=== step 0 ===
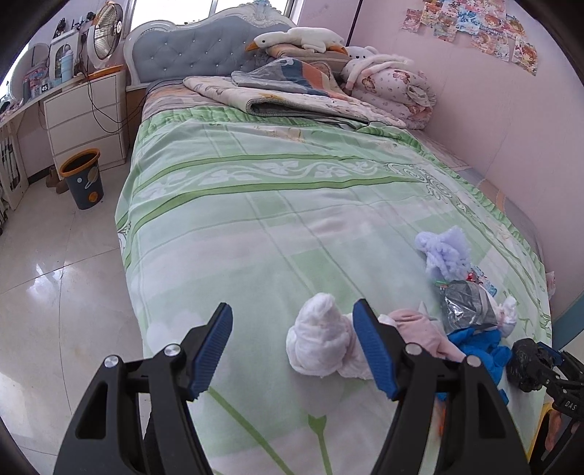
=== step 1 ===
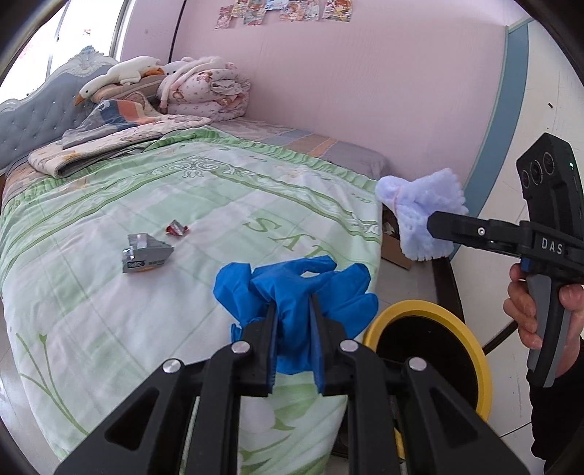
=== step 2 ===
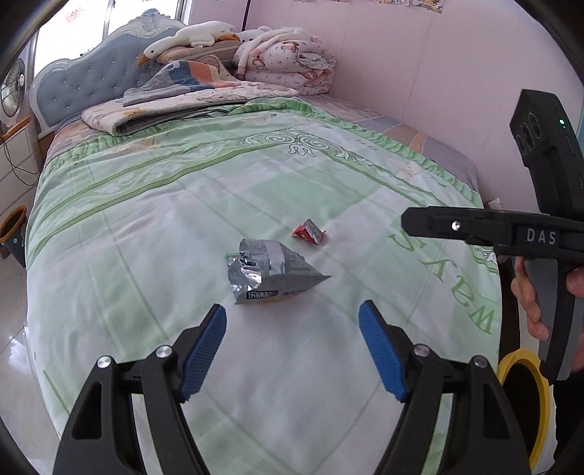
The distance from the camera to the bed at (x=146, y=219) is 233 millimetres.
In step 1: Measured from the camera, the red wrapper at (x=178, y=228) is 318 millimetres away.
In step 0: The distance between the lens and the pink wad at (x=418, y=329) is 134 millimetres.
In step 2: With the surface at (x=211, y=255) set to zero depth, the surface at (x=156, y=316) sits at -59 millimetres.
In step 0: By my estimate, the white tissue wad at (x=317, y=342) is 112 millimetres from the camera.
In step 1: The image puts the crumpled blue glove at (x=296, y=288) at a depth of 122 millimetres.
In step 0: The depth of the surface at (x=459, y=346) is 145 millimetres.
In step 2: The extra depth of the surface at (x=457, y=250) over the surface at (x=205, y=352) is 223 millimetres.
